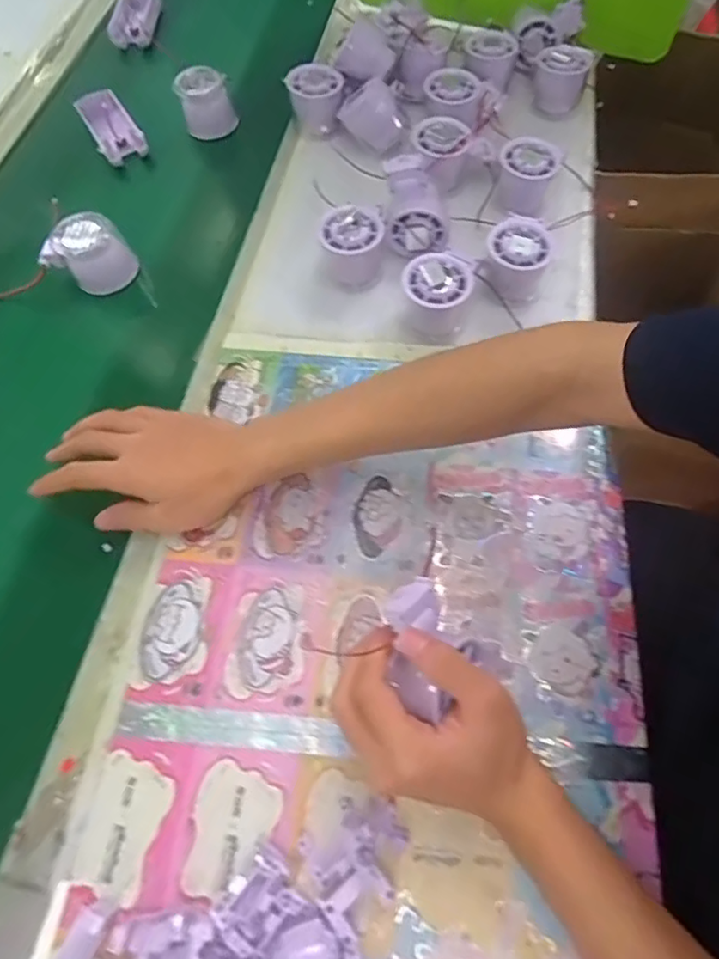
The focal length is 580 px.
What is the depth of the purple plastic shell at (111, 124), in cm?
64.9
